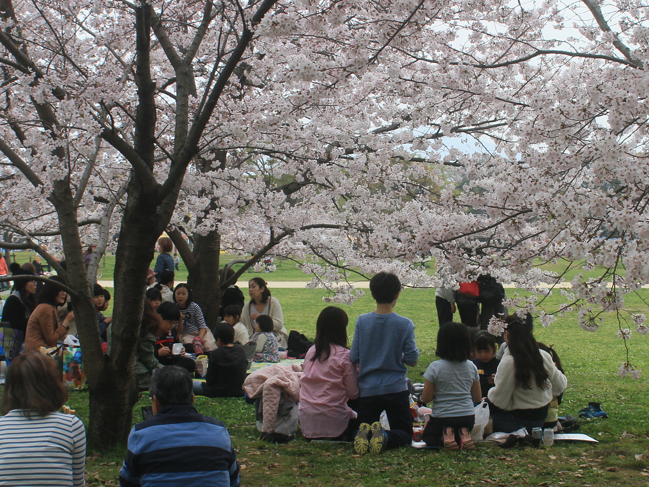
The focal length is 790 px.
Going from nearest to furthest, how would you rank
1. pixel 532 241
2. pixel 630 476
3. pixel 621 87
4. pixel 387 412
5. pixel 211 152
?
1. pixel 621 87
2. pixel 532 241
3. pixel 630 476
4. pixel 387 412
5. pixel 211 152

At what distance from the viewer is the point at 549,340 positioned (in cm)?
1564

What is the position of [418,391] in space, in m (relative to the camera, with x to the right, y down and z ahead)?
(0.99, 1.55, 8.21)

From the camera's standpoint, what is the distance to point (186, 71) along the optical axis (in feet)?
20.6

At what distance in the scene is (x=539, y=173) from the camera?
4.35 meters

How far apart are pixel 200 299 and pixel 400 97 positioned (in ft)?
14.6

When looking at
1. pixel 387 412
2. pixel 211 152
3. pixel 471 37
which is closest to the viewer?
pixel 387 412

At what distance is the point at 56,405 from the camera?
153 inches

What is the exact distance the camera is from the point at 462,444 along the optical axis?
254 inches

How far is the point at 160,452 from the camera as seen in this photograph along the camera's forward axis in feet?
12.9

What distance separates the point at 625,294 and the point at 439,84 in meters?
3.40

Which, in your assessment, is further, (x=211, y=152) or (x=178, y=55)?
(x=211, y=152)

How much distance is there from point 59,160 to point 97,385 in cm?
171

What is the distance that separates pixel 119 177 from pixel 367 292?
19.2 meters

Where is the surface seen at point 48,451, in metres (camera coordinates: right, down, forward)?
(-1.29, 0.97, 3.81)

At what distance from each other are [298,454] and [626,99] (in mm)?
4068

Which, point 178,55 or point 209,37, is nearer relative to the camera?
point 178,55

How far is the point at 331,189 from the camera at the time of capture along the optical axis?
405 inches

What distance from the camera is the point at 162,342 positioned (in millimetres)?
9068

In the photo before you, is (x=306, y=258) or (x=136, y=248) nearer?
(x=136, y=248)

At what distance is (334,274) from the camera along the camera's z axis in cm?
1118

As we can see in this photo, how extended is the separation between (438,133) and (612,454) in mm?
4727

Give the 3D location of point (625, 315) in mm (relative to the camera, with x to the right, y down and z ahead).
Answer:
(1781, 425, 4534)
